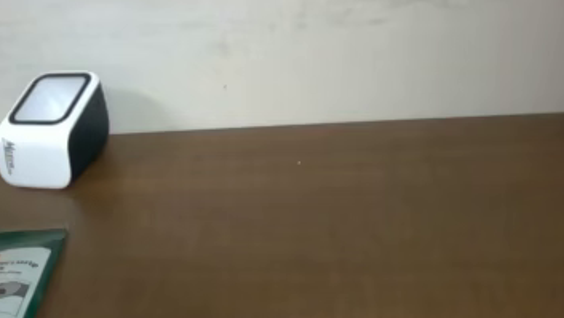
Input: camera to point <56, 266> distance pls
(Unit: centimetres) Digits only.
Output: 39.7
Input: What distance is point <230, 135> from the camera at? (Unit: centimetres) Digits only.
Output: 61.6
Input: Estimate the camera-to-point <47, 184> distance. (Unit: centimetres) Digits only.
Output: 51.2
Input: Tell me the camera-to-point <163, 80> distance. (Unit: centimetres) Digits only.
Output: 60.8
